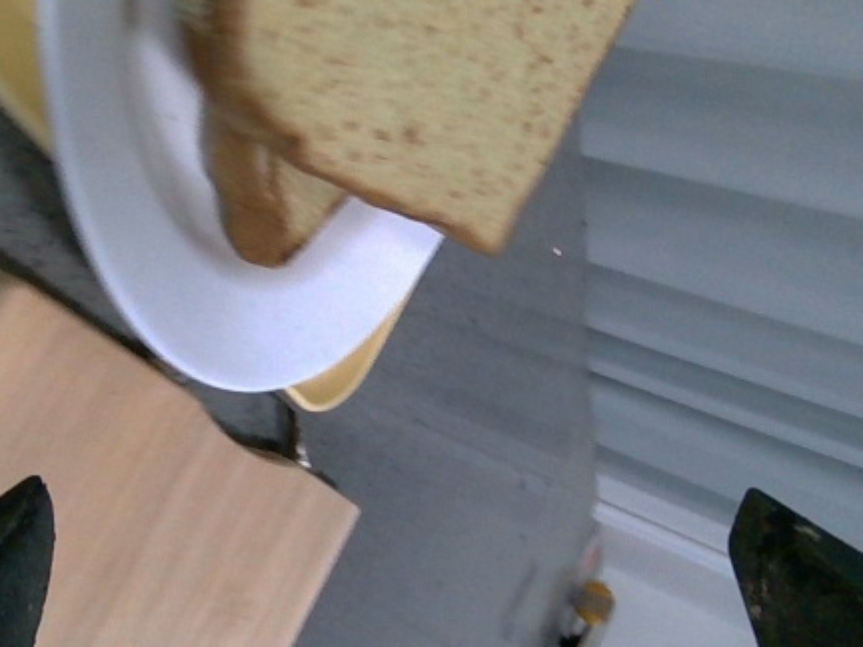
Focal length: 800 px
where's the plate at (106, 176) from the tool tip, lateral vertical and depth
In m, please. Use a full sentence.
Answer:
The arm brings its fingertips to the plate at (106, 176) by translating the gripper 0.048 m left, 0.024 m up and 0.065 m forward.
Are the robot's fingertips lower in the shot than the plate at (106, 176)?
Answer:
Yes.
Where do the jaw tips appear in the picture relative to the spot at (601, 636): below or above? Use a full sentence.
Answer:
In the picture, the jaw tips are above the spot at (601, 636).
